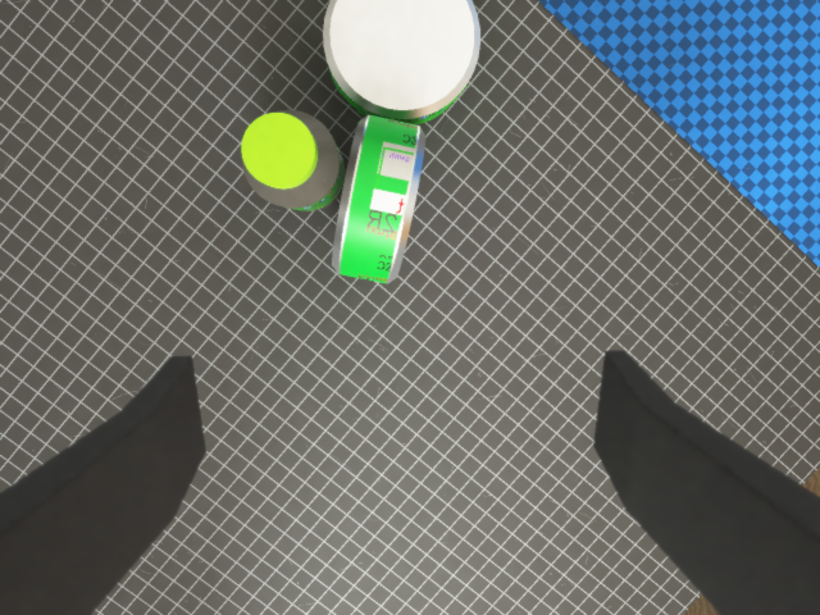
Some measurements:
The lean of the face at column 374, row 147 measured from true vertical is 57 deg.
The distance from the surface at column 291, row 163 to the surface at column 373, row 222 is 0.05 m.
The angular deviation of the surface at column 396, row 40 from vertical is 90 deg.
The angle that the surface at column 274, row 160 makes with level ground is 0 deg.
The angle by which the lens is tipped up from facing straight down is 8 deg.
